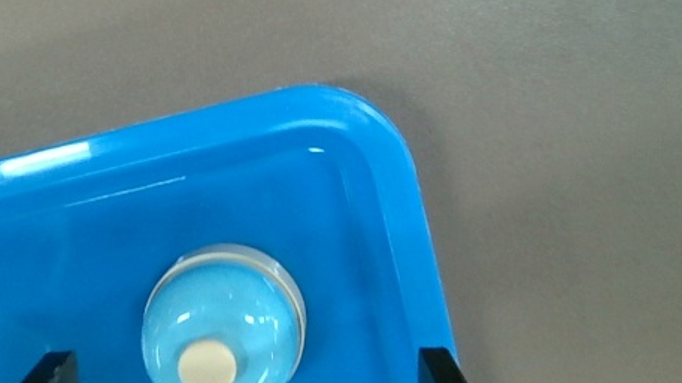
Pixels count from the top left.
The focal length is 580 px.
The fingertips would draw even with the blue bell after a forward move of 4 cm.
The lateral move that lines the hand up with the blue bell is 1 cm left.
